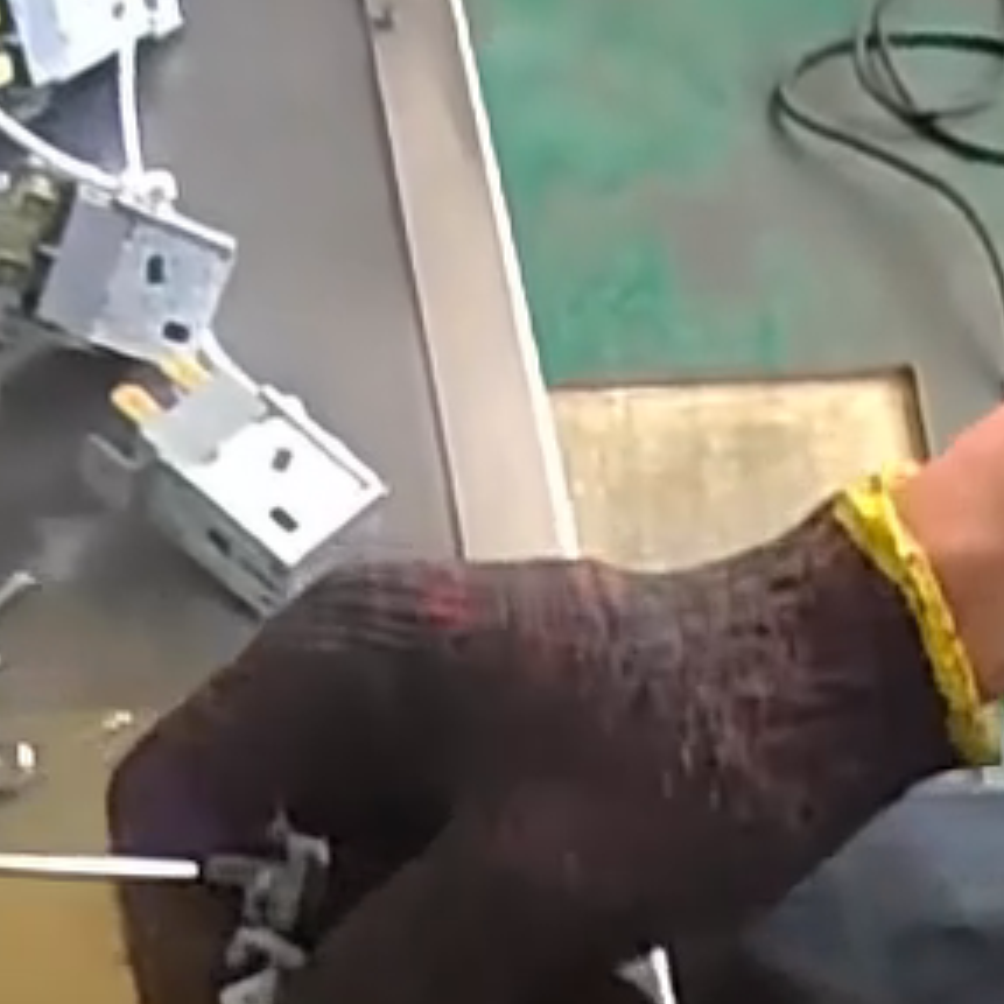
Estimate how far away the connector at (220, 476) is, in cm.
43.6
